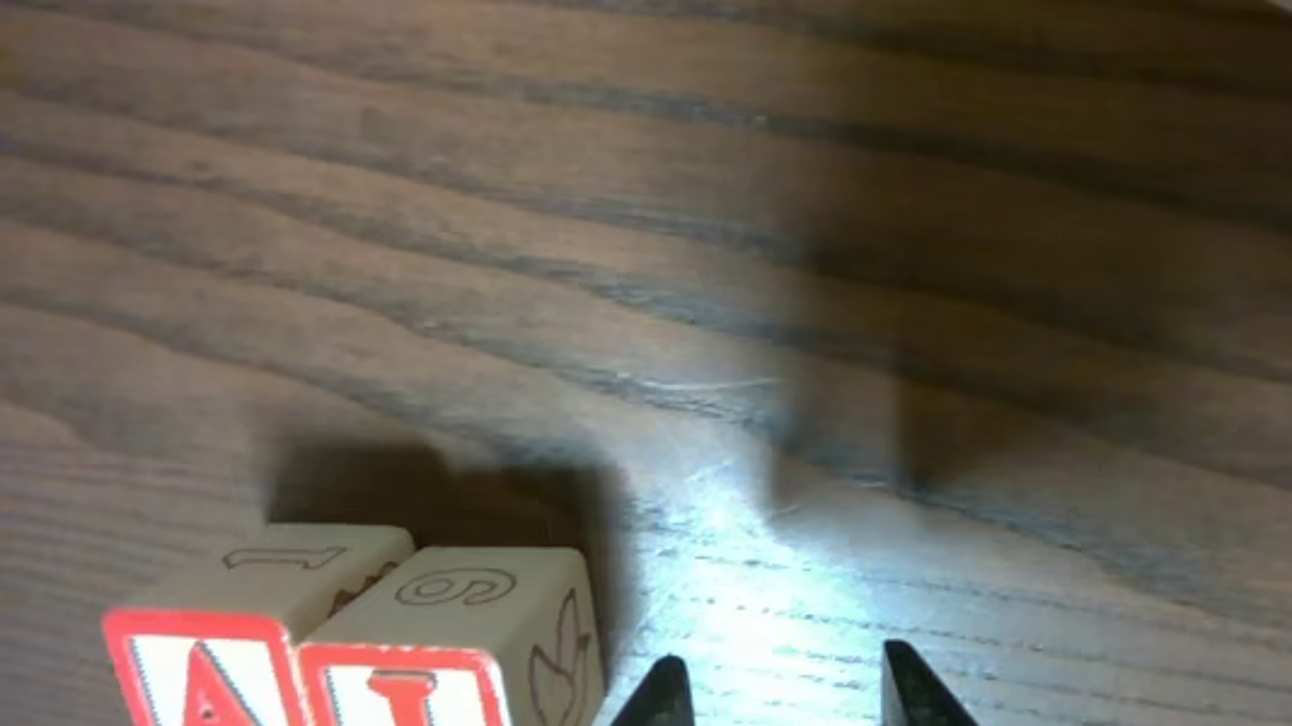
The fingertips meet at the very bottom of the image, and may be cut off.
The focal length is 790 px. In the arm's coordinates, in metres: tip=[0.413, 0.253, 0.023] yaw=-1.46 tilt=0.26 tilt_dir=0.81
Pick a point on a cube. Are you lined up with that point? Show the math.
Cube: pixel (204, 632)
Spot straight below the gripper: (796, 612)
Error right in the picture ≈ -0.076 m
Error up in the picture ≈ 0.005 m (measured parallel to the ground, though from here the point appears below the landing spot)
Picture right, in the arm's axes = (cos(yaw), sin(yaw)) = (cos(-1.46), sin(-1.46)) = (0.111, -0.994)
Picture up, in the arm's axes = (-sin(yaw), cos(yaw)) = (0.994, 0.111)
Move = error right * picture right + error up * picture up = -0.076 * (0.111, -0.994) + 0.005 * (0.994, 0.111) = (-0.003, 0.076) m
New position = tip + move = (0.413, 0.253) + (-0.003, 0.076) = (0.410, 0.329) m
Distance to move = sqrt((-0.003)^2 + 0.076^2) = 0.076 m
Lined up (within 0.02 m)? 0.076 >= 0.02, so no
